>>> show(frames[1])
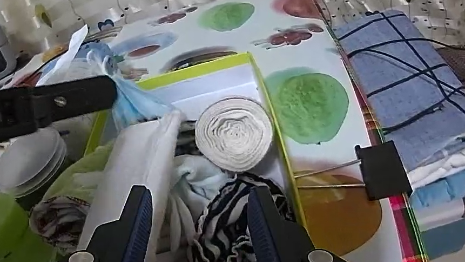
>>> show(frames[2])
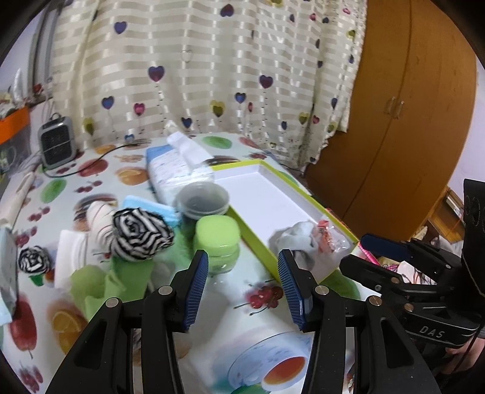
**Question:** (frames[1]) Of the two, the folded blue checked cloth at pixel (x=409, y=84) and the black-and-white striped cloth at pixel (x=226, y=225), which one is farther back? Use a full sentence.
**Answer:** Of the folded blue checked cloth at pixel (x=409, y=84) and the black-and-white striped cloth at pixel (x=226, y=225), the one sitting further away is the folded blue checked cloth.

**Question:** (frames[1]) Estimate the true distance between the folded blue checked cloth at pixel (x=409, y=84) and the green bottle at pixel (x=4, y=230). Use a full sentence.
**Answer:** Taking depth into account, the folded blue checked cloth at pixel (x=409, y=84) and the green bottle at pixel (x=4, y=230) are 0.601 m apart.

